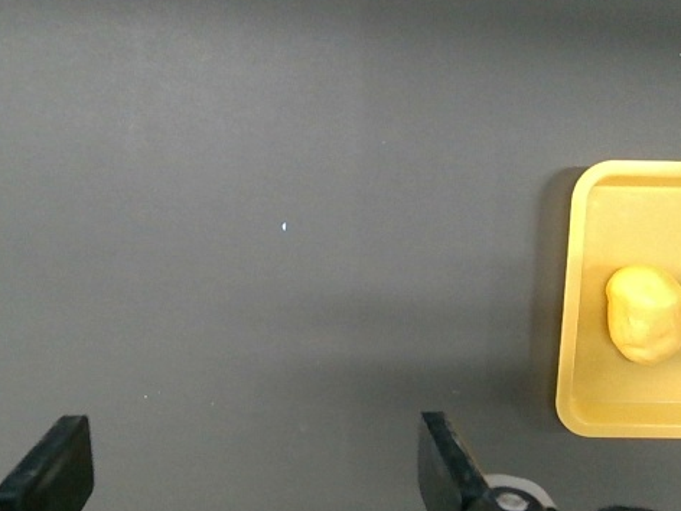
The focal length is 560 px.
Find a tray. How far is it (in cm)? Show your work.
Location: (677, 217)
Endpoints: (652, 162), (652, 436)
Size in pixels = 436 − 162 = 274 px
True size ≈ 26.7 cm
Depth = focal length × true size / size in pixels = 560 × 26.7 / 274 = 54.6 cm
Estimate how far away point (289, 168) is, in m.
0.54
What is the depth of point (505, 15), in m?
0.52
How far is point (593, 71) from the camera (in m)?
0.53
